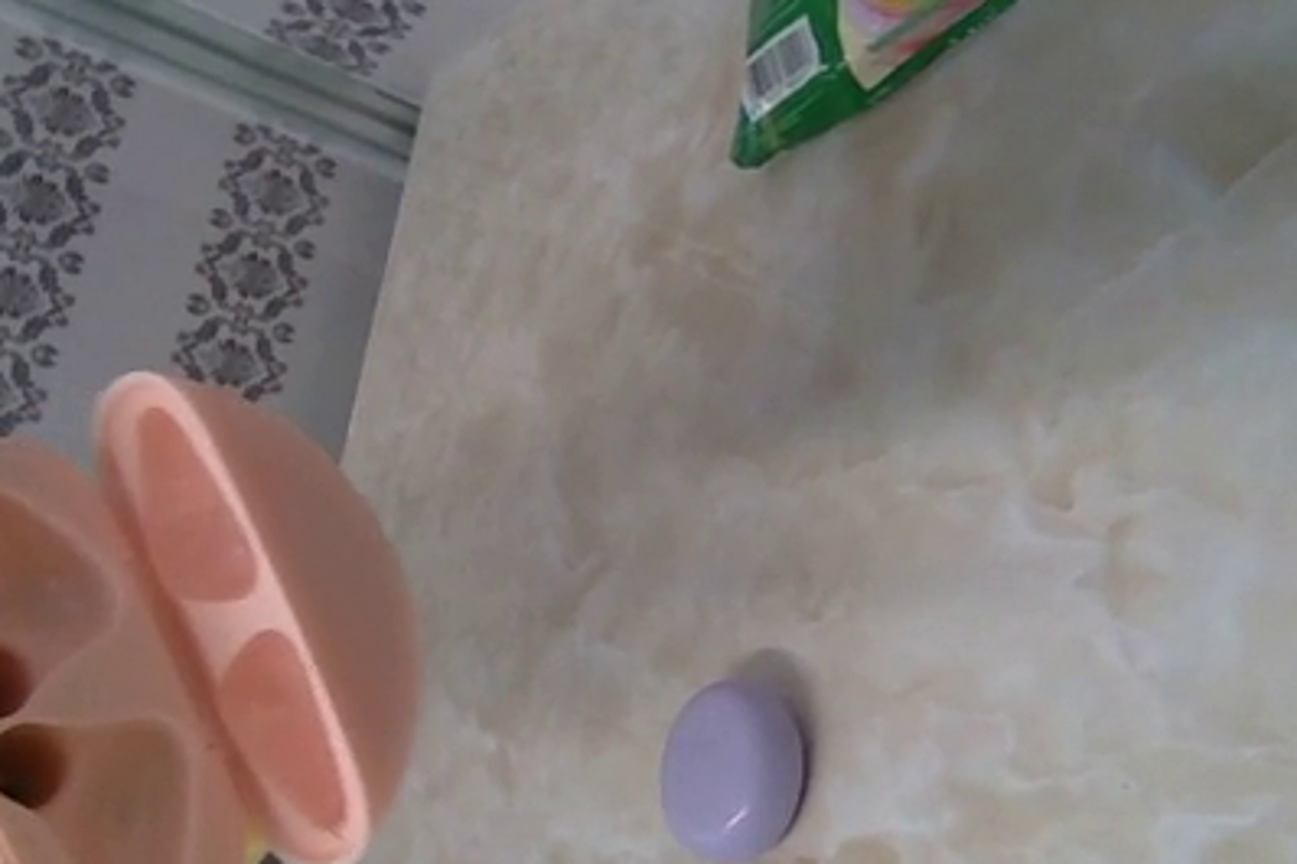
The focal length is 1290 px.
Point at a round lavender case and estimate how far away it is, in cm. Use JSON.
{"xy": [738, 741], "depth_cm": 33.8}
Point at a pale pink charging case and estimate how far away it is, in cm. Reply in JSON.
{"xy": [151, 673], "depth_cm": 11.3}
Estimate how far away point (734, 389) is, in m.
0.42
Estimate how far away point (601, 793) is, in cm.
42.9
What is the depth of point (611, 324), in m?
0.51
